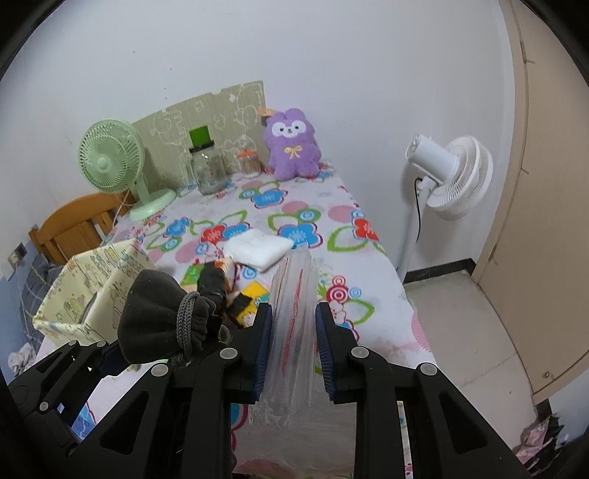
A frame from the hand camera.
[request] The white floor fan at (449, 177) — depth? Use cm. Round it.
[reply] Looks like 52 centimetres.
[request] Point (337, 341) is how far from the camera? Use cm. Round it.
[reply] That's 9 centimetres.
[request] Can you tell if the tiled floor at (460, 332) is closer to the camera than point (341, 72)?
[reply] no
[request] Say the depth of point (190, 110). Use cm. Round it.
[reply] I'd say 54 centimetres.
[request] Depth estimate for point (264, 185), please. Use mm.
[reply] About 558 millimetres.
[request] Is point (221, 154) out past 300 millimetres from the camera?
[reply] yes
